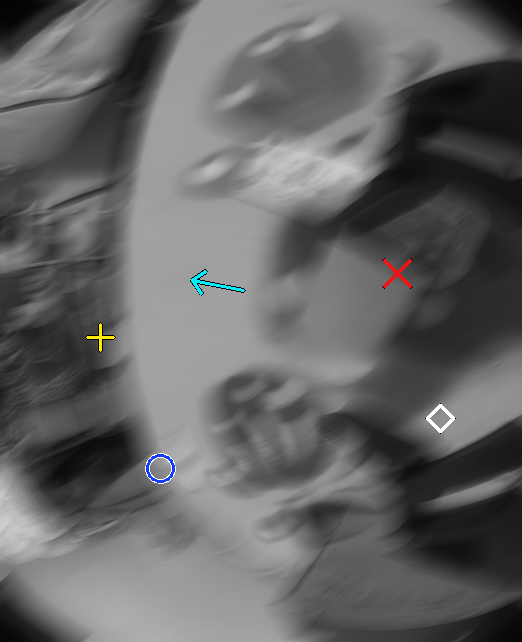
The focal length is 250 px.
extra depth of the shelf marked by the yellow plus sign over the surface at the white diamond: 68 centimetres
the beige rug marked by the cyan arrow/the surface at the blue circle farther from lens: the surface at the blue circle
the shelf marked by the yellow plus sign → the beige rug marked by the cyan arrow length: 83 centimetres
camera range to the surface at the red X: 9 centimetres
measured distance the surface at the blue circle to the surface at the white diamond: 43 centimetres
